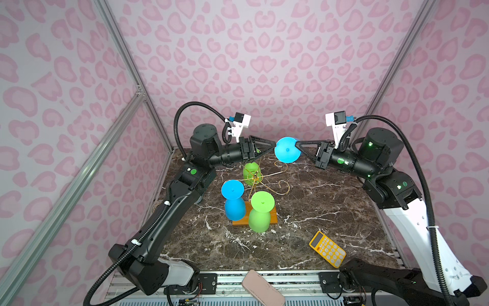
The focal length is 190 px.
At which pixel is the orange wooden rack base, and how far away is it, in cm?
(273, 215), 91.8 cm
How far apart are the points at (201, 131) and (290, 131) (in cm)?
80.1
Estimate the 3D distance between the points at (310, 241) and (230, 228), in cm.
36.4
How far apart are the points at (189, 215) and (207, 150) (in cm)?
58.3
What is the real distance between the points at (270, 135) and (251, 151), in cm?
70.6
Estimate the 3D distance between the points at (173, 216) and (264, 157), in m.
0.798
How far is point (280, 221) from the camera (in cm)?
91.6
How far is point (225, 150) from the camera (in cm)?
52.1
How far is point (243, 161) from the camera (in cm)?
51.9
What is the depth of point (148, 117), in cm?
103.6
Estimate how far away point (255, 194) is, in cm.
61.8
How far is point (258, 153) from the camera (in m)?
0.512
